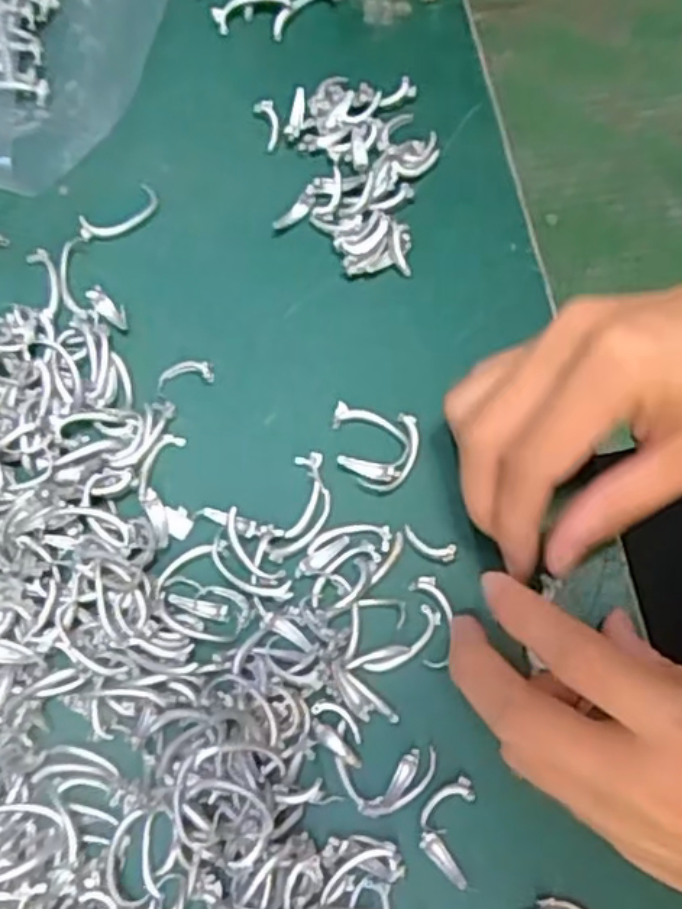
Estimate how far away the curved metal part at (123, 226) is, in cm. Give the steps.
Edges: (79, 237), (158, 199)
True size ~ 3.3 cm
Size in the image = sqrt((158 - 79)**2 + (237 - 199)**2) = 88 px
Focal length ~ 870 px
Depth = focal length * true size / size in the image = 870 * 3.3 / 88 = 32.6 cm
